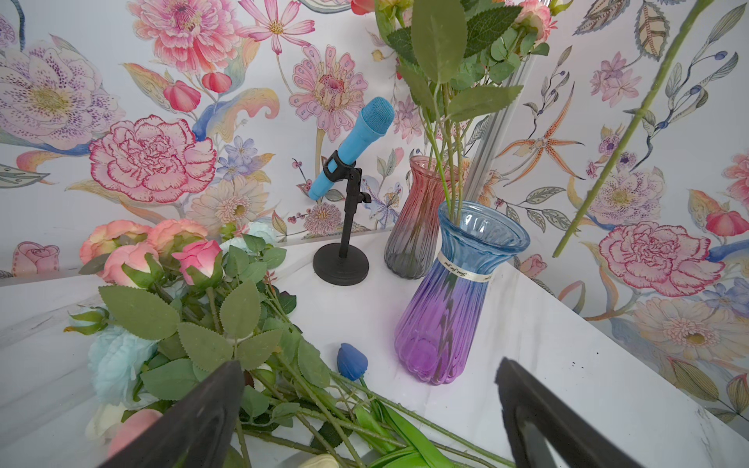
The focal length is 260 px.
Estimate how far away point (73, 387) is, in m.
0.277
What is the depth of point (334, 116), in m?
0.509
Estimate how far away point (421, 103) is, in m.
0.236
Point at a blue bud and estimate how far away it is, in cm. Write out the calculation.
Location: (352, 361)
Endpoints: (337, 354), (364, 372)
Size in pixels = √((364 − 337)² + (372 − 354)²) = 32 px
Actual size ≈ 3.9 cm
Distance = focal length × actual size ÷ size in pixels = 260 × 3.9 ÷ 32 = 31.7 cm
